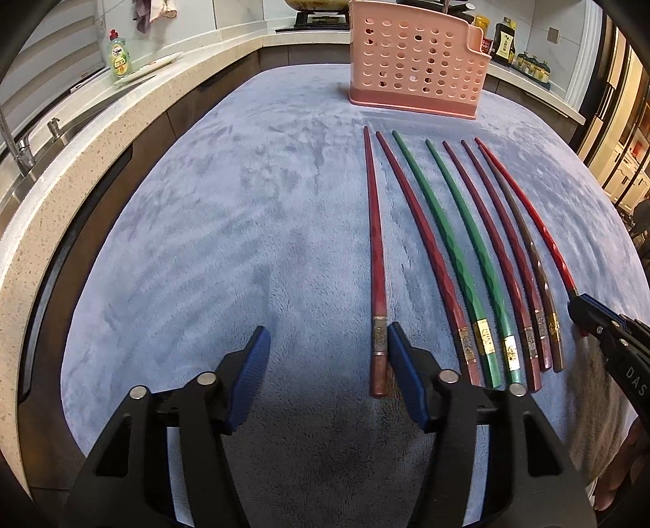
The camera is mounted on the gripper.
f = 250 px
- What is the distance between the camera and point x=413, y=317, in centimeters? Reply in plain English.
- From the lens, point x=413, y=317 is about 12.4 cm away.
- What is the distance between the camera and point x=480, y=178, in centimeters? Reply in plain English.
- From the lens, point x=480, y=178 is about 18.8 cm away.
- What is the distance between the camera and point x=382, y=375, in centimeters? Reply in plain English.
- From the lens, point x=382, y=375 is about 10.8 cm away.
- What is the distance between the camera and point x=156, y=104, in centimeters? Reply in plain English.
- From the lens, point x=156, y=104 is about 21.9 cm away.
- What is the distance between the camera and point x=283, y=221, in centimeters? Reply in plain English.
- From the lens, point x=283, y=221 is about 15.9 cm away.
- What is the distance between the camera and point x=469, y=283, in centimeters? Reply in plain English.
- From the lens, point x=469, y=283 is about 12.9 cm away.
